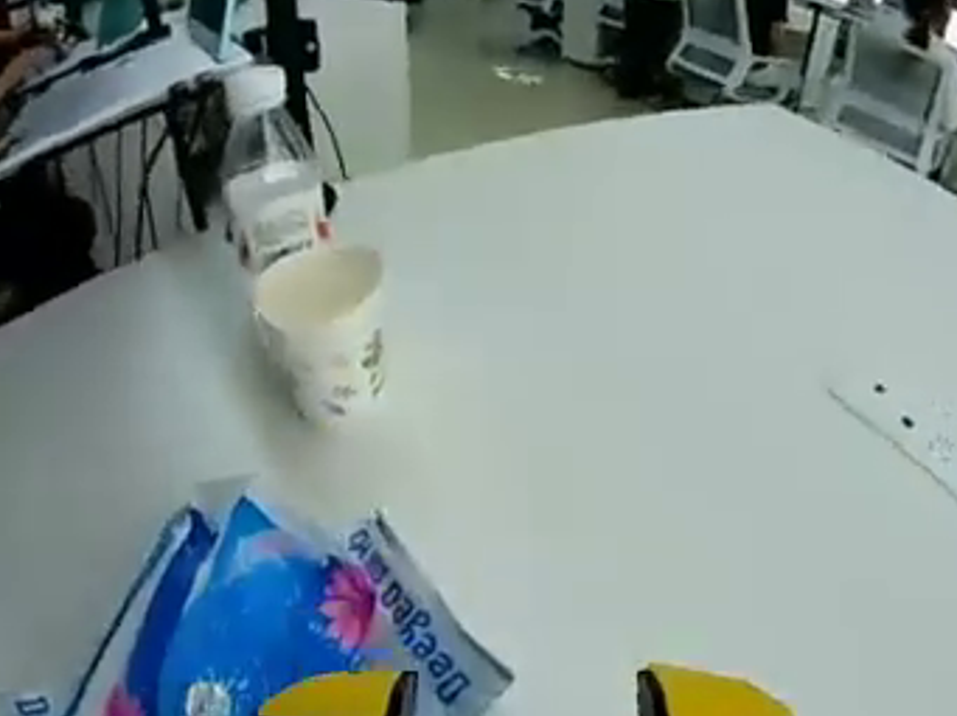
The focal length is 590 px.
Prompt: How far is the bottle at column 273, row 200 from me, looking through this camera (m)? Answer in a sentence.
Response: The distance between the lens and the bottle at column 273, row 200 is 0.284m.

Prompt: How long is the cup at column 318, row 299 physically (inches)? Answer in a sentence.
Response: The object referred to as the cup at column 318, row 299 is roughly 3.8in long.

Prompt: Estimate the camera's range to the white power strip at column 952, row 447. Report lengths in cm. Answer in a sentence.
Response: Seen from the camera, the white power strip at column 952, row 447 lies at a depth of 32.0cm.

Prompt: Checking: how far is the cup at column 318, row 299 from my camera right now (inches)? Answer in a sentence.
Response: From the lens, the cup at column 318, row 299 is about 11.2in away.

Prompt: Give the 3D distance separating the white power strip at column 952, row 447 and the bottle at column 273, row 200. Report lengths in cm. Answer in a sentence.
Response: As the crow flies, the white power strip at column 952, row 447 to the bottle at column 273, row 200 is 44.8cm.

